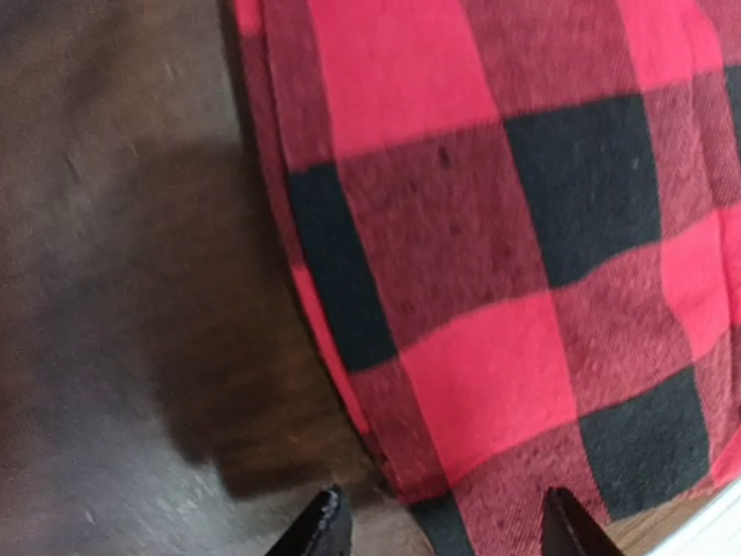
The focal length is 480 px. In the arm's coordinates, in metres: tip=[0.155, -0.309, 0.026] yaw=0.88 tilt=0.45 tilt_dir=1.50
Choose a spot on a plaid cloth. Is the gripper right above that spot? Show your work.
Plaid cloth: pixel (569, 145)
Where the gripper would land: (421, 473)
Offset right in the image ≈ 0.033 m
Offset up in the image ≈ 0.076 m
Image right, in the arm's axes = (cos(yaw), sin(yaw)) = (cos(0.88), sin(0.88)) = (0.637, 0.771)
Image up, in the arm's axes = (-sin(yaw), cos(yaw)) = (-0.771, 0.637)
Move = offset right × image right + offset up × image up = 0.033 × (0.637, 0.771) + 0.076 × (-0.771, 0.637) = (-0.038, 0.074) m
Goal = tip + move = (0.155, -0.309) + (-0.038, 0.074) = (0.117, -0.235) m
Distance to move = √((-0.038)² + 0.074²) = 0.083 m
Lined up (within 0.02 m)? 0.083 ≥ 0.02, so no
